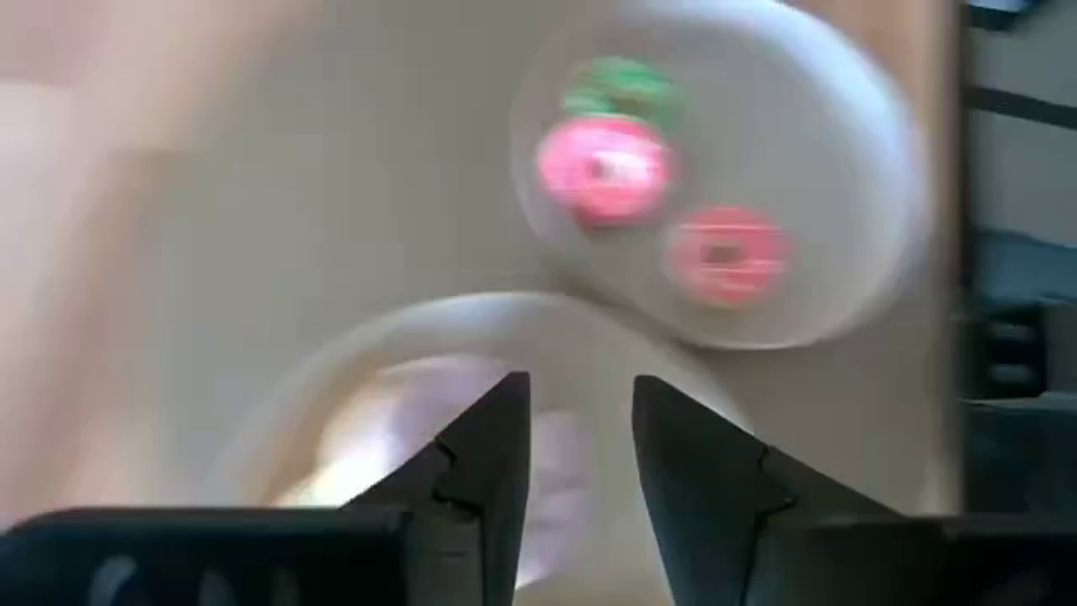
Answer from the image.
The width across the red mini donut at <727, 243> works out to 2.2in.
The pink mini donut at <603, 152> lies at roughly 9.7in from the camera.
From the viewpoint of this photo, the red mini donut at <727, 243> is 9.9in away.
